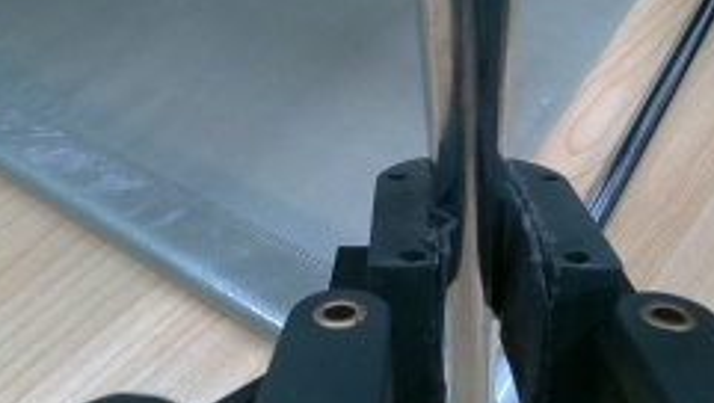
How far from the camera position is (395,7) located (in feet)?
0.934

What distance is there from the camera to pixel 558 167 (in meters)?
0.215

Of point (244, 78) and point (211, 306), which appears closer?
point (211, 306)

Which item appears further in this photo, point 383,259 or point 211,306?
point 211,306

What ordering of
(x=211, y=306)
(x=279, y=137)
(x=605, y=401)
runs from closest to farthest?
(x=605, y=401)
(x=211, y=306)
(x=279, y=137)

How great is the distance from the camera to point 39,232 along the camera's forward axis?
0.228 metres

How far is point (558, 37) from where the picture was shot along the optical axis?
10.12 inches

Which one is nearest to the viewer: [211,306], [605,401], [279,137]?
[605,401]

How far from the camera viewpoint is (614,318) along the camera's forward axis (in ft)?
0.235

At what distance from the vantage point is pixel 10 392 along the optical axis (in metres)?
0.190

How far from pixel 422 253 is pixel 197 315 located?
13.4cm

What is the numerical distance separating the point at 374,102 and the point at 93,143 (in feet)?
0.358

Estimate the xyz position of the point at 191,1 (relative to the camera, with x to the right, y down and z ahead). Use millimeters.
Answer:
(-79, -96, 308)

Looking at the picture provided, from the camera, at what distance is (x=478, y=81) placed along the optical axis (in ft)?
0.249

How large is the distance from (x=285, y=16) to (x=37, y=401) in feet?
0.603

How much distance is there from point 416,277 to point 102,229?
0.571 ft

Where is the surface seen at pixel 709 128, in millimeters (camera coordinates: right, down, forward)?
(124, -26, 216)

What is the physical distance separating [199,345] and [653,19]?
21.6 cm

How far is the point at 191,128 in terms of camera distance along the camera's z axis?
0.251 metres

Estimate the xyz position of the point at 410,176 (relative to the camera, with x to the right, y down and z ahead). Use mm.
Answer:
(9, -4, 103)

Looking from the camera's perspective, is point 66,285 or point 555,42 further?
point 555,42

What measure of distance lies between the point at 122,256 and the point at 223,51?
0.348ft

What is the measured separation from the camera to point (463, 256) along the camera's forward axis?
0.092 meters
